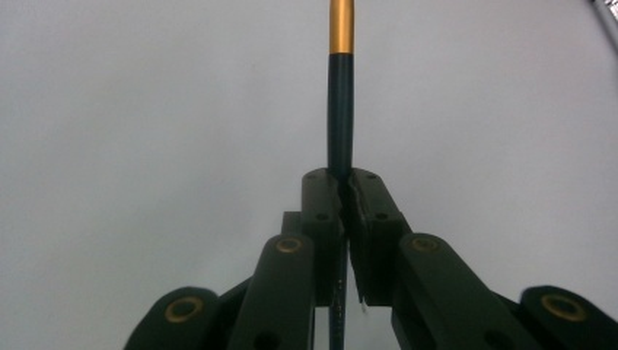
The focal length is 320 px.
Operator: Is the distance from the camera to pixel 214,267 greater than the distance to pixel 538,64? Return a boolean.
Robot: false
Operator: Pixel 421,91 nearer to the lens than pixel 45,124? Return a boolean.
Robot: false
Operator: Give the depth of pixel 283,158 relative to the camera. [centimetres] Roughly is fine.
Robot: 16
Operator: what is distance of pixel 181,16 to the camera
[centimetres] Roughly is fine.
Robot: 17
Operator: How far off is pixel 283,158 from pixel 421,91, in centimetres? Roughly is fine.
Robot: 9
